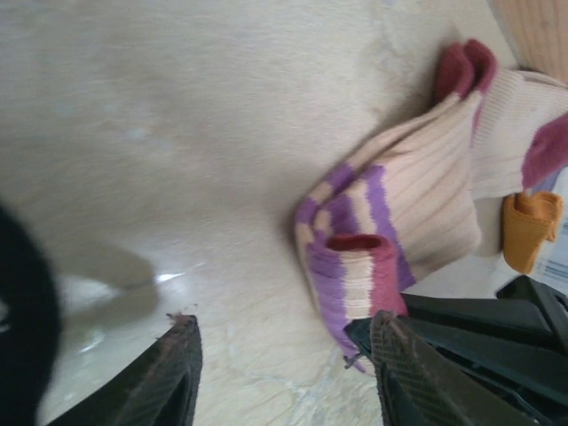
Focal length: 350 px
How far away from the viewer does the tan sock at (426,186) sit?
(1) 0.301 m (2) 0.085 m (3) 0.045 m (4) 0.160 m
(4)
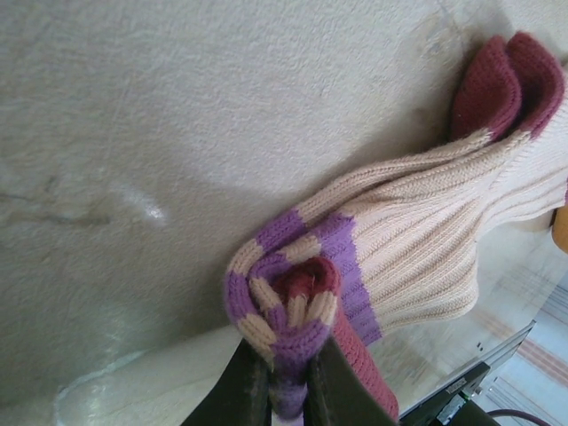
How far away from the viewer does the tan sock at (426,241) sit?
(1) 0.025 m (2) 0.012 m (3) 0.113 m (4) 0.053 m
(3)
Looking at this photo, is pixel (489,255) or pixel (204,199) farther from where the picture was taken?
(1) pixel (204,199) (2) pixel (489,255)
(2)
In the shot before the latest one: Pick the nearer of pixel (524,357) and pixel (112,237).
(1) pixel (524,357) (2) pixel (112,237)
(2)
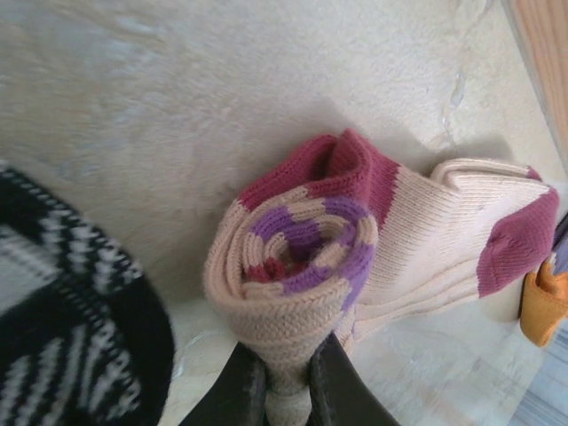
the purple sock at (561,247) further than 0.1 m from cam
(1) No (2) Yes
(2)
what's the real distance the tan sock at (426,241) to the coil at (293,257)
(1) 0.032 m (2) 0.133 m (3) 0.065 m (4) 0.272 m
(3)
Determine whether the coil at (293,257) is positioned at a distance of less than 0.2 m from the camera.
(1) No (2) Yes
(2)
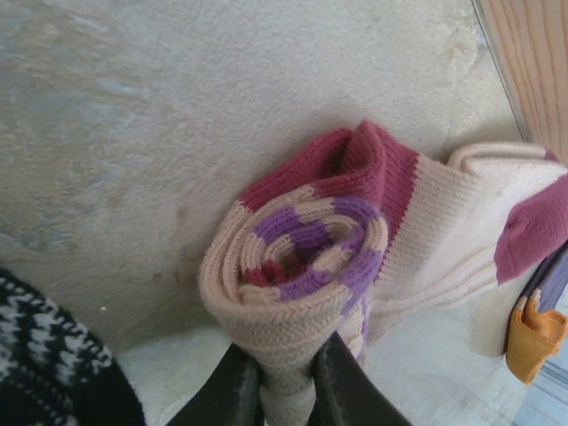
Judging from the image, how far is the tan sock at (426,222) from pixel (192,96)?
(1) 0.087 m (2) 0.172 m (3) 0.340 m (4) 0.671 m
(1)
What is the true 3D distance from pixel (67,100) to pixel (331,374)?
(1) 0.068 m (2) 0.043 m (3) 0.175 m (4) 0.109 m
(1)
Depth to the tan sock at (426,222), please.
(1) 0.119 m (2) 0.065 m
(1)
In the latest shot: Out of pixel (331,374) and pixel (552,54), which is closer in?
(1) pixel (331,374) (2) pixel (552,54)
(1)
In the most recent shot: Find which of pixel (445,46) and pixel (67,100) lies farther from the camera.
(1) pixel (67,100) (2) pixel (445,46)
(2)
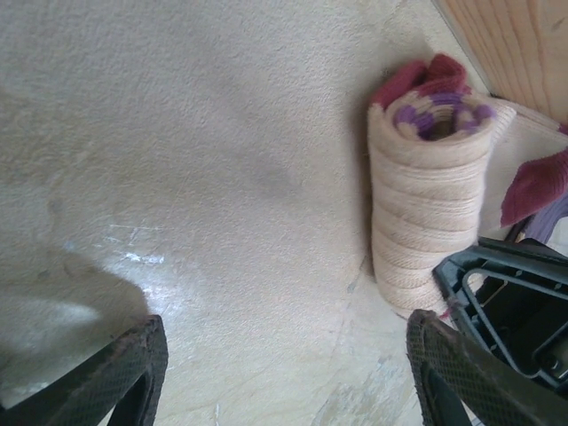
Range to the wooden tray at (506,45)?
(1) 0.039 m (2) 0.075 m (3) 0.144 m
(3)
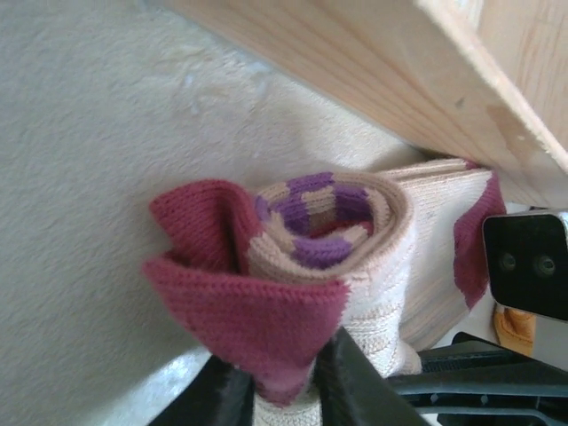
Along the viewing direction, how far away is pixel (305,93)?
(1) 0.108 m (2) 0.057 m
(1)
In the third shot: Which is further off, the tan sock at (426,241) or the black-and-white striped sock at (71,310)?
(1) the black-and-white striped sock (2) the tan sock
(2)
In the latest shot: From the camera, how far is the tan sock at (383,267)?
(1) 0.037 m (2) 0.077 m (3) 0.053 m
(2)
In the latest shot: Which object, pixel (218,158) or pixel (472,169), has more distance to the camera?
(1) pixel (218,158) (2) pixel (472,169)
(2)
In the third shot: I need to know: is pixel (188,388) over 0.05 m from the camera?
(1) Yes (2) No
(1)
